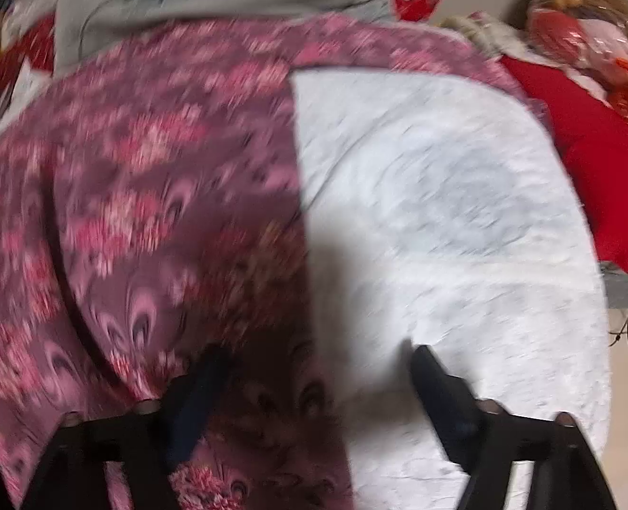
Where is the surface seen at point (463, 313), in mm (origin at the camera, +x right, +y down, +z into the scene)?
(70, 27, 123)

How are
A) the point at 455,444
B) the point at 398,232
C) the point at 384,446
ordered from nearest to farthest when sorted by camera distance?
the point at 455,444, the point at 384,446, the point at 398,232

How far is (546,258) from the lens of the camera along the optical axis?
131 millimetres

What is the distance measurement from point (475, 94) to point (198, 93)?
241mm

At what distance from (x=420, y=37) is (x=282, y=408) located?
1.245ft

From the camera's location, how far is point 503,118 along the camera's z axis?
19.3cm

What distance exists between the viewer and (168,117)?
7.34 inches

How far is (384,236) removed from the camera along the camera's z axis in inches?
5.45

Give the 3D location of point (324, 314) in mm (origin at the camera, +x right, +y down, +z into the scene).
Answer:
(5, 26, 125)

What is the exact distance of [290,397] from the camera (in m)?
0.113

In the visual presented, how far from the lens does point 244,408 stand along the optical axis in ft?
0.366

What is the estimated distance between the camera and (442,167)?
0.157 metres

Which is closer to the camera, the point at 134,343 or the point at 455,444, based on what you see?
the point at 455,444

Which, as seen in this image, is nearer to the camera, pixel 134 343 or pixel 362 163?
pixel 134 343

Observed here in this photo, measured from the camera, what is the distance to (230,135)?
0.557 ft

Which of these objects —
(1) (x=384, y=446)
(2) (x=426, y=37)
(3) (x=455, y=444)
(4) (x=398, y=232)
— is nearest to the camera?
(3) (x=455, y=444)

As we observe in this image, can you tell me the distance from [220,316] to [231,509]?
99 millimetres

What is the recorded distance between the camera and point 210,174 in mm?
154

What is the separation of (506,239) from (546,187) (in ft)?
0.253

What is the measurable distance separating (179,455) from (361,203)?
0.434 ft

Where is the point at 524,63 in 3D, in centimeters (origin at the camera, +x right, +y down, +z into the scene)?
(37.7, -35.3, 33.4)

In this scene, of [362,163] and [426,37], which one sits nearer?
[362,163]

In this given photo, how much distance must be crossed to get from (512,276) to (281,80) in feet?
0.685
